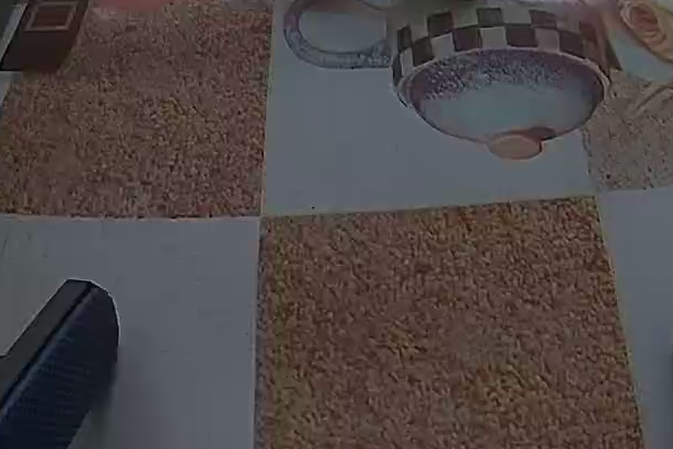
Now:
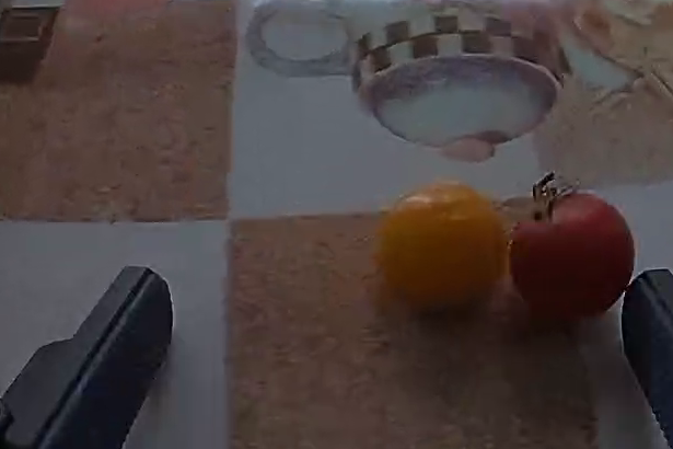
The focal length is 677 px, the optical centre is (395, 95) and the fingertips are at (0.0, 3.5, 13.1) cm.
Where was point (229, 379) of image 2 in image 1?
[259, 383]
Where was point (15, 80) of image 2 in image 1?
[43, 69]
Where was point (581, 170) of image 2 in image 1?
[631, 168]
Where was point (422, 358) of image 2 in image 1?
[463, 364]
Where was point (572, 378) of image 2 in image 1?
[620, 388]
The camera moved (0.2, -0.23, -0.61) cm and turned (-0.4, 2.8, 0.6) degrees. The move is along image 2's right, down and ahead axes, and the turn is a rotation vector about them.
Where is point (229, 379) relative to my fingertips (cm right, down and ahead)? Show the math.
In image 1: (259, 383)
Lens distortion: too large to triangulate
Depth by eye ~ 11.2 cm
Right of the camera ~ -3.0 cm
Down from the camera ~ 5.1 cm
From the fingertips = (right, down, depth) - fingertips = (-3.0, 5.1, 11.2) - (0.0, 3.5, 13.1) = (-3.0, 1.6, -1.9) cm
Would closing now pinch that exact spot? maybe
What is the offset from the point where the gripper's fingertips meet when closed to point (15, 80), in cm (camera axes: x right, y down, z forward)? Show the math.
In image 1: (43, 69)
Lens distortion: too large to triangulate
Depth by eye ~ 15.2 cm
Right of the camera ~ -9.6 cm
Down from the camera ~ -0.4 cm
From the fingertips = (right, down, depth) - fingertips = (-9.6, -0.4, 15.2) - (0.0, 3.5, 13.1) = (-9.6, -3.9, 2.1) cm
Would closing now pinch that exact spot? no
